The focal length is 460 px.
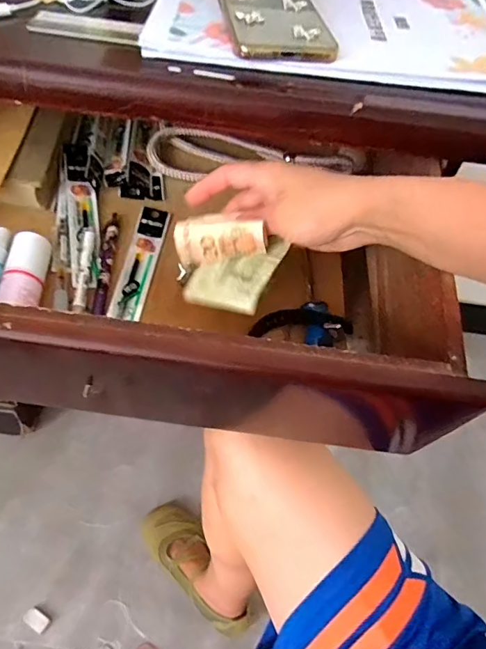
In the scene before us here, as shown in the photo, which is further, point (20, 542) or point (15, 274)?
point (20, 542)

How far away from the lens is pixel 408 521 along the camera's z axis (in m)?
0.887

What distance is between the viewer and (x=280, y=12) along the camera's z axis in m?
0.395

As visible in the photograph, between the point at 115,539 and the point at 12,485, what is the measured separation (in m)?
0.222

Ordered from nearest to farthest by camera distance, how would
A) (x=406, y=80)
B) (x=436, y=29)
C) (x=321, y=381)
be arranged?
(x=321, y=381) → (x=406, y=80) → (x=436, y=29)

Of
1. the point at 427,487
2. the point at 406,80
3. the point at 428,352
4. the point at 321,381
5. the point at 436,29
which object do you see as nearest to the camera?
the point at 321,381

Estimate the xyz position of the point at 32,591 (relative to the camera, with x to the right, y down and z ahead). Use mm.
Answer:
(-348, 441, 688)

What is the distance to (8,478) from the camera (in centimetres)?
79.3

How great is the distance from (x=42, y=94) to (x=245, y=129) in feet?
0.490

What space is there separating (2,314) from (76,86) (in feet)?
0.583

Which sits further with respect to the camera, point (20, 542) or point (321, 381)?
point (20, 542)

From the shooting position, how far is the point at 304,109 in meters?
0.339

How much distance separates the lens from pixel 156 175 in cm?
50.4

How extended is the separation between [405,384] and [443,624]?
28.9 centimetres

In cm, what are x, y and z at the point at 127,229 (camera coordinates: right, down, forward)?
(-11.6, -9.3, 45.7)

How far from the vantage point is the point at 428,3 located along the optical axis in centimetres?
46.8

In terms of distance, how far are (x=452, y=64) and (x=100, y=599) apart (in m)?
0.816

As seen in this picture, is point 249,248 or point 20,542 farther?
point 20,542

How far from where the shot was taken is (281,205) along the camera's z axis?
33.9 centimetres

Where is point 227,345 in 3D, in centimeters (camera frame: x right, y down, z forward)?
(-1.1, 1.4, 28.7)

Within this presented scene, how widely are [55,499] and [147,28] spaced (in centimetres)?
74.0

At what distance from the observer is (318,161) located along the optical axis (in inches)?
20.15

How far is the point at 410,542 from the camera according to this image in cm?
87.2
